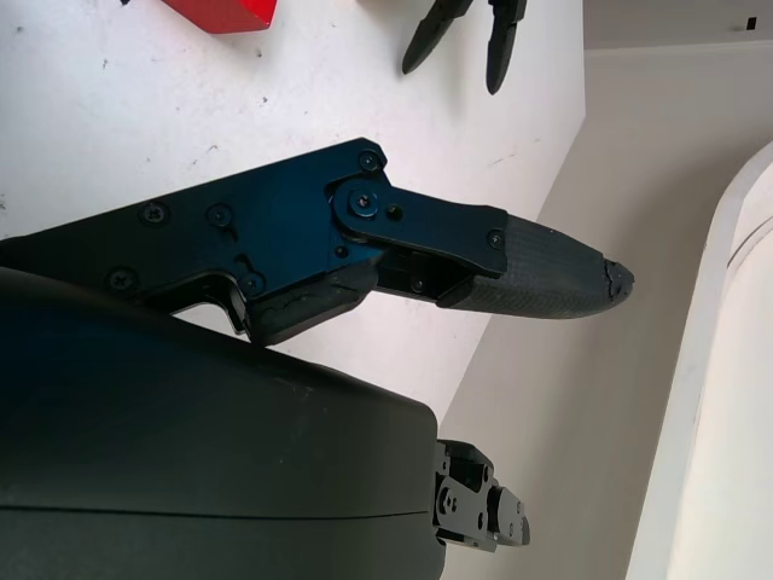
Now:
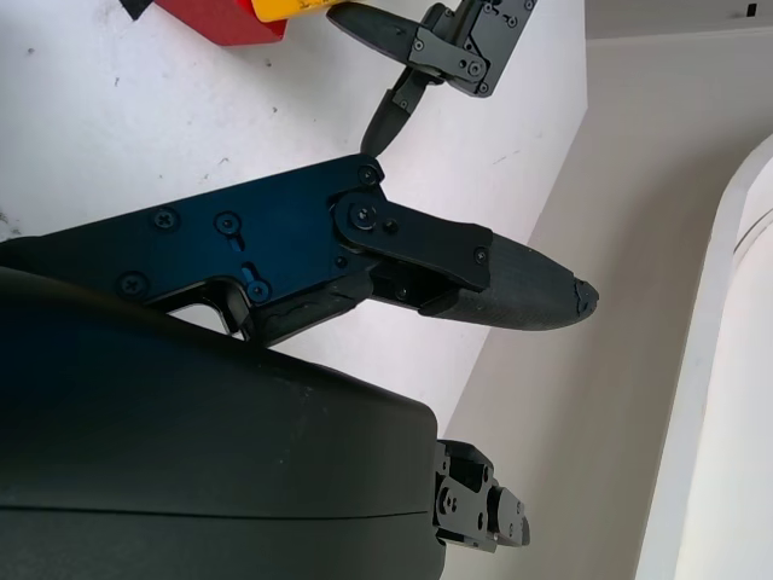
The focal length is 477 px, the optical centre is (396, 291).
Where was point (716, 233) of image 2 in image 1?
[711, 241]
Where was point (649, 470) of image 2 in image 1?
[642, 477]
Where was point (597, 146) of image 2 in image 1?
[595, 155]
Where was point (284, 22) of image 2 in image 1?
[272, 7]
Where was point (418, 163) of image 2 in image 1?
[411, 161]
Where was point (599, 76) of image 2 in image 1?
[599, 86]
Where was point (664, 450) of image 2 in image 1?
[656, 455]
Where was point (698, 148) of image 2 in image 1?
[696, 158]
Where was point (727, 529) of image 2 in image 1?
[719, 538]
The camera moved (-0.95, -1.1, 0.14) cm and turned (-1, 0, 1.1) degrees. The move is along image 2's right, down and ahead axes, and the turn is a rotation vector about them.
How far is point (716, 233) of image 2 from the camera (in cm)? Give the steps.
Same point in image 1: (711, 241)
Lens distortion: small
Without the rotation = (711, 241) rotated by (1, 0, -1.1) degrees = (711, 227)
Shift in y = 227 - 233 = -6 px, too small to triangulate
Depth ≈ 77.5 cm
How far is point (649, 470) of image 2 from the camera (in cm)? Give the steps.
Same point in image 1: (642, 477)
Lens distortion: small
Without the rotation = (642, 477) rotated by (1, 0, -1.1) degrees = (644, 463)
Shift in y = 463 - 470 = -7 px, too small to triangulate
Depth ≈ 83.0 cm
